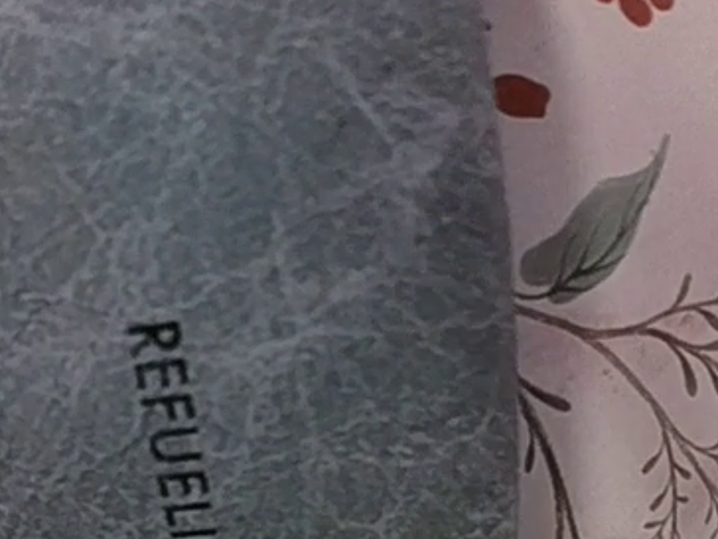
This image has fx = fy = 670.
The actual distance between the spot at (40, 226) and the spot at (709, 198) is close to 97 mm.
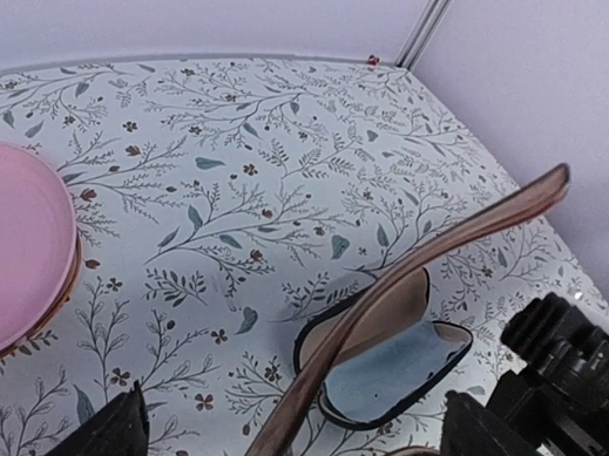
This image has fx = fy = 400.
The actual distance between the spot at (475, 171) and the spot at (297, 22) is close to 390 mm.
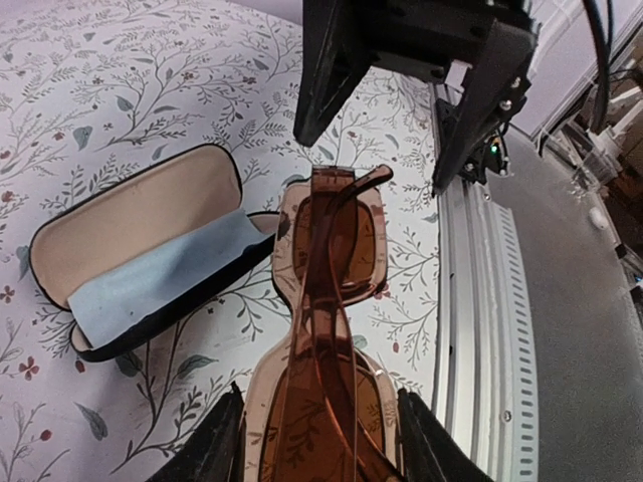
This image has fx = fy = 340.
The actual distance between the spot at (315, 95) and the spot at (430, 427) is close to 142 mm.
